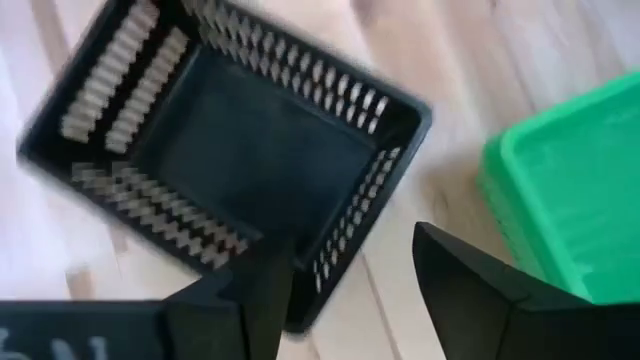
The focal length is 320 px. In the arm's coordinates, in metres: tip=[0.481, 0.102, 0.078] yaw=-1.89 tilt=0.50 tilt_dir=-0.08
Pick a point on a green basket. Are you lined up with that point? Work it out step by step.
Green basket: at (558, 178)
Going straight down, the gripper lands at: (357, 234)
Offset right in the image ~ 0.108 m
Offset up in the image ~ 0.028 m
Image right, in the arm's axes = (cos(yaw), sin(yaw)) = (cos(-1.89), sin(-1.89)) = (-0.314, -0.949)
Image up, in the arm's axes = (-sin(yaw), cos(yaw)) = (0.949, -0.314)
Move = offset right * image right + offset up * image up = 0.108 * (-0.314, -0.949) + 0.028 * (0.949, -0.314) = (-0.007, -0.111) m
New position = tip + move = (0.481, 0.102) + (-0.007, -0.111) = (0.474, -0.009) m
Length of the move = sqrt((-0.007)**2 + (-0.111)**2) = 0.111 m
Lined up (within 0.02 m)? 0.111 >= 0.02, so no
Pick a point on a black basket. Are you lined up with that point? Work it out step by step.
Black basket: at (234, 141)
Going straight down, the gripper lands at: (357, 234)
Offset right in the image ~ -0.076 m
Offset up in the image ~ 0.053 m
Image right, in the arm's axes = (cos(yaw), sin(yaw)) = (cos(-1.89), sin(-1.89)) = (-0.314, -0.949)
Image up, in the arm's axes = (-sin(yaw), cos(yaw)) = (0.949, -0.314)
Move = offset right * image right + offset up * image up = -0.076 * (-0.314, -0.949) + 0.053 * (0.949, -0.314) = (0.074, 0.055) m
New position = tip + move = (0.481, 0.102) + (0.074, 0.055) = (0.555, 0.157) m
Length of the move = sqrt(0.074**2 + 0.055**2) = 0.092 m
Lined up (within 0.02 m)? 0.092 >= 0.02, so no
